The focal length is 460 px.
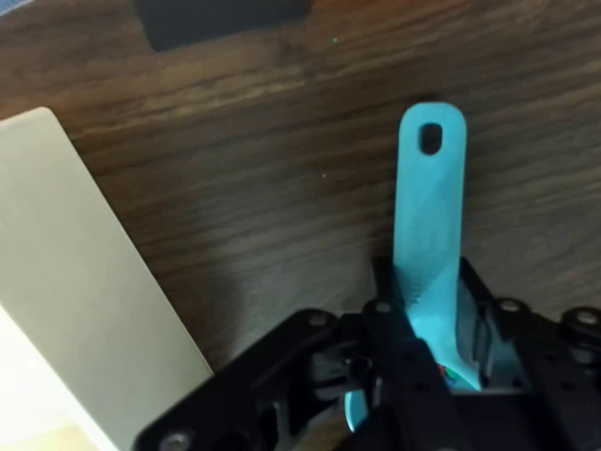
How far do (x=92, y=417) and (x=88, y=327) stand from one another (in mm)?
25

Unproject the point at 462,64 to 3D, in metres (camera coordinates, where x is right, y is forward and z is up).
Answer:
(0.051, 0.141, 0.051)

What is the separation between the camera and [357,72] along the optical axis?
5.72 inches

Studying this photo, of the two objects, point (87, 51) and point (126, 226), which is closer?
point (87, 51)

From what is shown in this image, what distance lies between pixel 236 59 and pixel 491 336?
0.366 ft

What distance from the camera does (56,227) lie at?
14.3 centimetres

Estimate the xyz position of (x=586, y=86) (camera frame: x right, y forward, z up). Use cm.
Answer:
(9.3, 14.1, 4.5)

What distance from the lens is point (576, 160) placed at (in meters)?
0.152

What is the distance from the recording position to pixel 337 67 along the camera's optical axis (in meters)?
0.145

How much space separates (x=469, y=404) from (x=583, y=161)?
108 mm

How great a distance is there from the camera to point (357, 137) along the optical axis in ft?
0.507

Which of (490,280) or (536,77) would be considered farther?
(490,280)

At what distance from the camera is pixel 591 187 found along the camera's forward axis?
0.513 ft

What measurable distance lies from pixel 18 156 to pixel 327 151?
3.59 inches

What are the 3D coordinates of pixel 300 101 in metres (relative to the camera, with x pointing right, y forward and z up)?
(0.000, 0.150, 0.041)

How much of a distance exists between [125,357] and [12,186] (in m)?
0.061

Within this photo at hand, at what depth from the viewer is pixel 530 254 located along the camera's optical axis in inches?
6.69

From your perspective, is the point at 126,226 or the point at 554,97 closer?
the point at 554,97

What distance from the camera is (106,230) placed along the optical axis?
16.5cm

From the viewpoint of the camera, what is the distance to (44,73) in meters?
0.153
